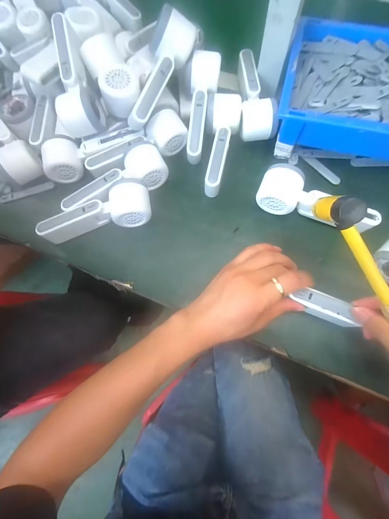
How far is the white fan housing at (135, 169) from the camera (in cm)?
39.3
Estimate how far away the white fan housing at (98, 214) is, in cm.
38.1
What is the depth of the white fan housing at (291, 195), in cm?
36.4
